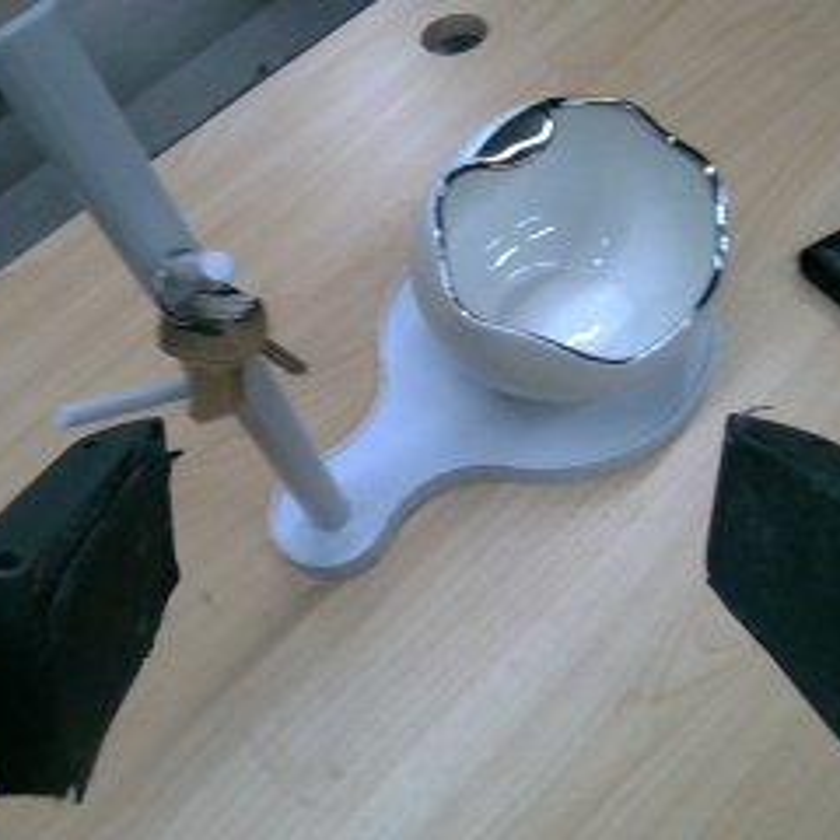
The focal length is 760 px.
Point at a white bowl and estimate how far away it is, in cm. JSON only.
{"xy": [568, 257], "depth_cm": 39.5}
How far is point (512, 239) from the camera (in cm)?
37.9
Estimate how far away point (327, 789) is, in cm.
30.9
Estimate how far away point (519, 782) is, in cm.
29.6
